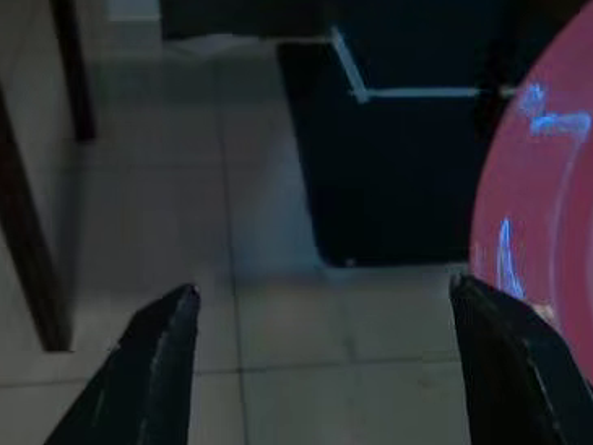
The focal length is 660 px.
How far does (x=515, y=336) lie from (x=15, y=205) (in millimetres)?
865

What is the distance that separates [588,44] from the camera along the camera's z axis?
0.210m

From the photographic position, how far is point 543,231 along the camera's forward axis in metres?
0.203

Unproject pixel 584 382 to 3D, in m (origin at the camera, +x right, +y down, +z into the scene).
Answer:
(0.034, 0.019, 0.080)

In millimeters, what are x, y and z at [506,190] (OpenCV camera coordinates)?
(66, -10, 210)

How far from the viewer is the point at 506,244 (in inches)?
7.78

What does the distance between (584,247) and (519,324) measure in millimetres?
124

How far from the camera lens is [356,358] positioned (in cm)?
108.4

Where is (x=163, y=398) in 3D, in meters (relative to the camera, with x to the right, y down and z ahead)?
(-0.017, 0.023, 0.085)

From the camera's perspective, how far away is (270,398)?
1020 mm

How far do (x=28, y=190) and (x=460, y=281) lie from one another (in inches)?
33.40

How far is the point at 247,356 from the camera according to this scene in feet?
3.530

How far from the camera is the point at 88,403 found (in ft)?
0.268

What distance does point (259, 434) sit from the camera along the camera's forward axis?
3.207ft

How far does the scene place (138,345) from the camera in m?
0.088
